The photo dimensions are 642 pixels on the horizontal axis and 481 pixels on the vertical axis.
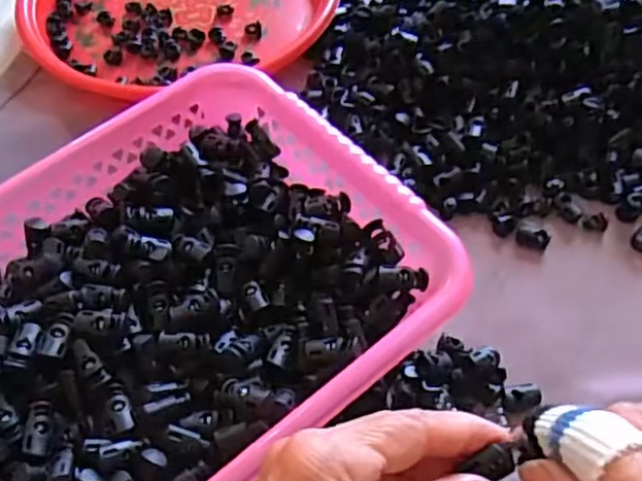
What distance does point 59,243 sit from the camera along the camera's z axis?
1.203 feet

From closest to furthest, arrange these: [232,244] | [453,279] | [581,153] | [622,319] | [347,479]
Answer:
[347,479] → [453,279] → [232,244] → [622,319] → [581,153]

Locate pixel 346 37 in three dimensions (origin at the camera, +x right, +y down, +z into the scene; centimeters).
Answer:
(1.9, -15.8, 53.0)

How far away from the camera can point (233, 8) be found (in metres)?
0.547

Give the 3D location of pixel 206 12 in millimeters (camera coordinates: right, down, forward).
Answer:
(-95, -188, 548)

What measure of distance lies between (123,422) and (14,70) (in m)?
0.329

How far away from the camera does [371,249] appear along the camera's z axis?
14.80 inches

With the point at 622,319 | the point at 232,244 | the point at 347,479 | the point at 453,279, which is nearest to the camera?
the point at 347,479

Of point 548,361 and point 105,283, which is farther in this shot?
point 548,361

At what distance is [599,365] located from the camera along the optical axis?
40.8 cm

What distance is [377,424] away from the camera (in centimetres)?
23.2

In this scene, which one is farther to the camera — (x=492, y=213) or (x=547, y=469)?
(x=492, y=213)

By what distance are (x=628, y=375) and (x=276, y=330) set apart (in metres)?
0.205

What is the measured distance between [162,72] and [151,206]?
6.35 inches

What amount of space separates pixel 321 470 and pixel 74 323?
0.179 meters

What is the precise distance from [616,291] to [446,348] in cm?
11.8

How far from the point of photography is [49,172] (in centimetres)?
37.0

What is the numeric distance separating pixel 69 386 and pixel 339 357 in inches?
5.42

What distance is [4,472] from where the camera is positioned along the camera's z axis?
29.8 cm

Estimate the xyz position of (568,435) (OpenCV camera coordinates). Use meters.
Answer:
(0.080, 0.064, 0.228)

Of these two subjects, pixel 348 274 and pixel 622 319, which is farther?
pixel 622 319

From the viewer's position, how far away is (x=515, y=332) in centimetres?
41.6

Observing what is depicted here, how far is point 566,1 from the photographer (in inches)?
19.02
